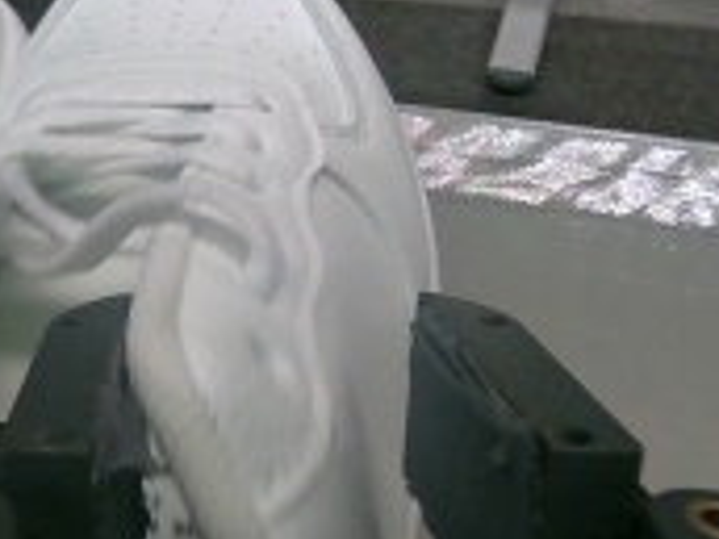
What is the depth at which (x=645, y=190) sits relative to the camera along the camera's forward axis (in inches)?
9.40

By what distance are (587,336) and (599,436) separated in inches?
5.62

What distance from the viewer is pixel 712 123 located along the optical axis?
56.11 inches

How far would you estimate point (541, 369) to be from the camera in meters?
0.09

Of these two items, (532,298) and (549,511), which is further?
(532,298)

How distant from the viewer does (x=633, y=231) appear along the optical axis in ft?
0.76

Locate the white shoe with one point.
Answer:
(257, 236)

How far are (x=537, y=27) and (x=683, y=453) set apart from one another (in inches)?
54.21

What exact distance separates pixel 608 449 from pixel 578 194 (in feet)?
0.56

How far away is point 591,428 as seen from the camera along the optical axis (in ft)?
0.26

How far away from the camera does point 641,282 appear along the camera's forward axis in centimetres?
22.5

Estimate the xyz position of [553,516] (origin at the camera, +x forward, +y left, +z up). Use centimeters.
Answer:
(7.6, -1.5, -2.0)

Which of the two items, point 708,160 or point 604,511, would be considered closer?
point 604,511

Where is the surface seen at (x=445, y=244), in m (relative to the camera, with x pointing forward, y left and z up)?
(0.231, -0.020, 0.006)

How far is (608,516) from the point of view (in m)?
0.08

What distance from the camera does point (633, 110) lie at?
1436 mm

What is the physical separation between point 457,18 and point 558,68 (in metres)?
0.19

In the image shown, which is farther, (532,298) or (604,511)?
(532,298)
